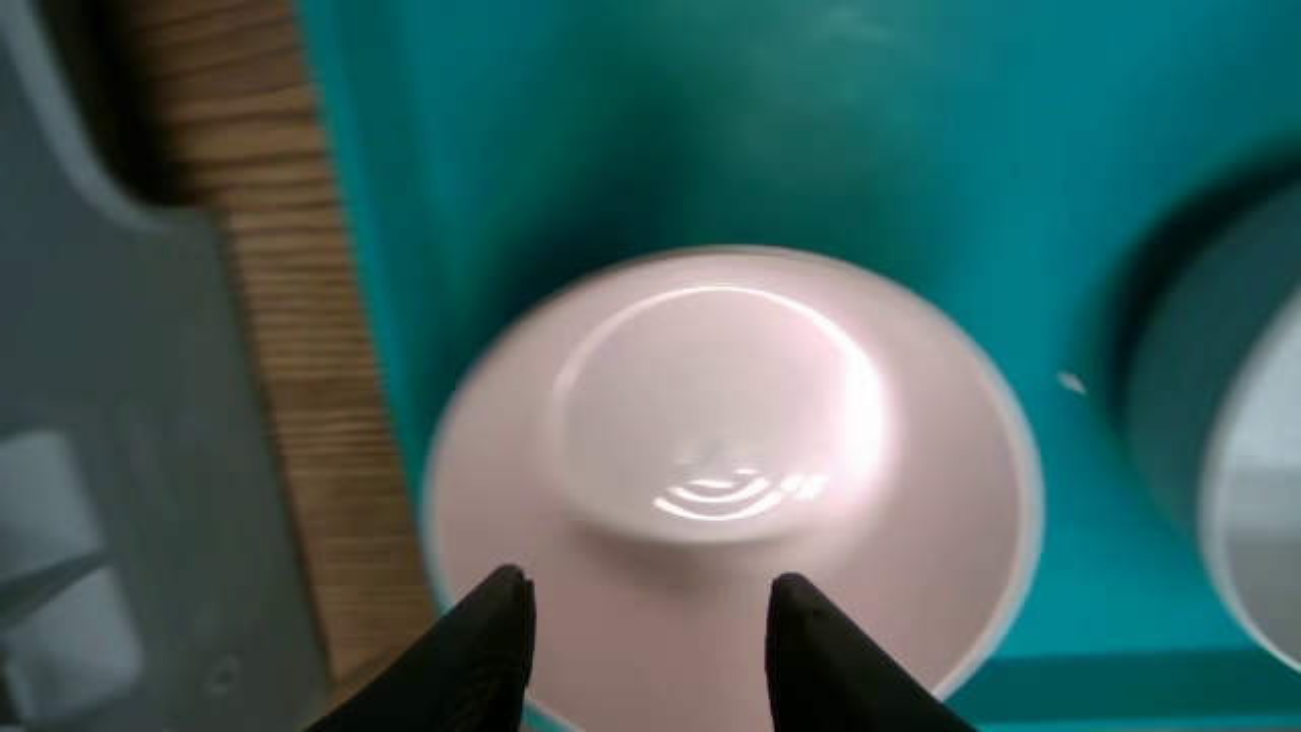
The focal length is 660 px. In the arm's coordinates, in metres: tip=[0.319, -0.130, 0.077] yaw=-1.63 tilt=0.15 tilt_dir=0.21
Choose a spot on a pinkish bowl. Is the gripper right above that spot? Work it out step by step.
Pinkish bowl: pixel (722, 468)
Where the gripper would land: (662, 410)
Error right in the image ≈ 0.016 m
Error up in the image ≈ -0.016 m
Image right, in the arm's axes = (cos(yaw), sin(yaw)) = (cos(-1.63), sin(-1.63)) = (-0.059, -0.998)
Image up, in the arm's axes = (-sin(yaw), cos(yaw)) = (0.998, -0.059)
Move = error right × image right + error up × image up = 0.016 × (-0.059, -0.998) + (-0.016) × (0.998, -0.059) = (-0.017, -0.015) m
Goal = tip + move = (0.319, -0.130) + (-0.017, -0.015) = (0.302, -0.145) m
Length of the move = √((-0.017)² + (-0.015)²) = 0.023 m
Lined up (within 0.02 m)? 0.023 ≥ 0.02, so no
